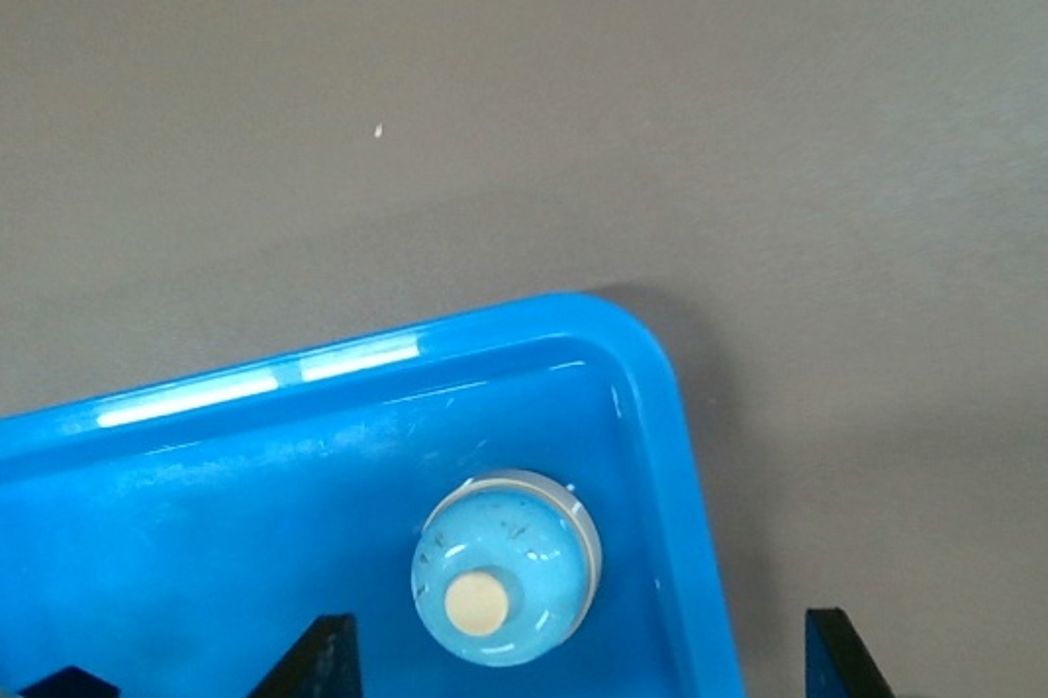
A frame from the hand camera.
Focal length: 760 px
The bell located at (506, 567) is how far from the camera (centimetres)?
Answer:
Approximately 23.7 cm
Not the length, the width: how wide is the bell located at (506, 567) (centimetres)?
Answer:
Approximately 6.2 cm
